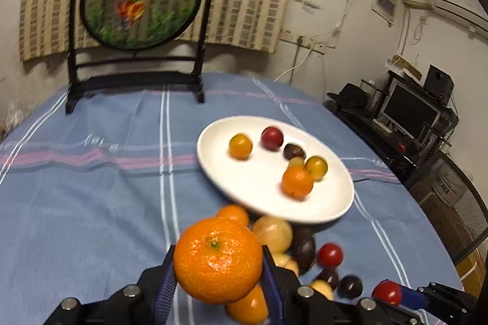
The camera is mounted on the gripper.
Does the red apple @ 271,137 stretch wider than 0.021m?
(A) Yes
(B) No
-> A
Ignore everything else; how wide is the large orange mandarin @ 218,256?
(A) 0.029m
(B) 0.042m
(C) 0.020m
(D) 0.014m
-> B
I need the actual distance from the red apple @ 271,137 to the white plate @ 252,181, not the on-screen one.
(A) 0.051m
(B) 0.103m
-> B
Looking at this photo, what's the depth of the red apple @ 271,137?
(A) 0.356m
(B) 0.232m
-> A
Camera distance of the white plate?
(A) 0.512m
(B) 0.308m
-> B
